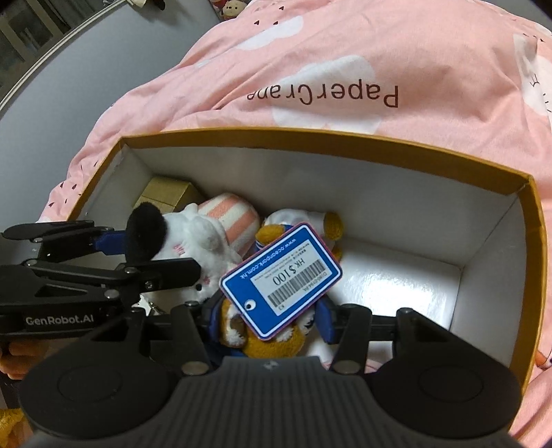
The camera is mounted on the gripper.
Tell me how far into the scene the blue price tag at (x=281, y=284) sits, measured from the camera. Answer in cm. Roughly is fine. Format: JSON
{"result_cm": 12}
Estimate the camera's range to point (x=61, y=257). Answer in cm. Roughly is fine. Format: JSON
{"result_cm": 14}
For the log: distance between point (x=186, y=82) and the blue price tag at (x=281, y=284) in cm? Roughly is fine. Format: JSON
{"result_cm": 35}
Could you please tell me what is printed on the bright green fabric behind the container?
The fabric behind the container is pink rather than green, and it has dark lettering that is hard to read.
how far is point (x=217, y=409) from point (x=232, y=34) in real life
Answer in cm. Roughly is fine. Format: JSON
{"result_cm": 56}
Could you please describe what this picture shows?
A black gripper reaches into an open, white-lined container holding soft, plush-looking items and a barcode label, with pink patterned fabric behind it.
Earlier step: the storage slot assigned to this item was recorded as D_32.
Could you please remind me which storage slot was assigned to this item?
The item was assigned to storage slot D_32.
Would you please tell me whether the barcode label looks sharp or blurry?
The barcode label looks fairly sharp.
